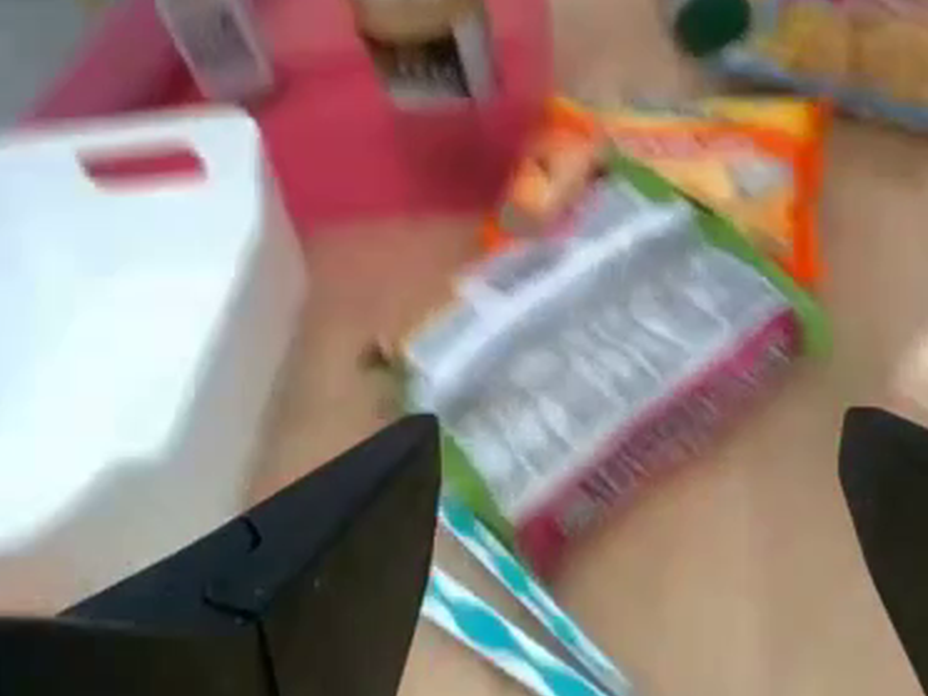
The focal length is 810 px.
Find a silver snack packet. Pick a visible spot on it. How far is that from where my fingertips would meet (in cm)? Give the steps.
Where the fingertips would meet: pixel (635, 435), depth ≈ 11.0 cm
Silver snack packet: pixel (604, 365), depth ≈ 26.6 cm
Ahead = object depth - fingertip depth = 26.6 - 11.0 = 15.6 cm
Right of the fingertips ≈ 0.5 cm
Down from the fingertips ≈ 0.4 cm
Distance = sqrt(ahead^2 + right^2 + down^2) = sqrt(15.6^2 + 0.5^2 + 0.4^2) = 15.6 cm
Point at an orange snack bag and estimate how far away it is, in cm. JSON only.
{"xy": [717, 165], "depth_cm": 33.4}
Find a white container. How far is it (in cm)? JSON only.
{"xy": [18, 340], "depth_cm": 35.6}
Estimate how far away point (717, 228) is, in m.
0.31
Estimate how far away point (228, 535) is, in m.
0.07
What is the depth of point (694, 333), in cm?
27.8
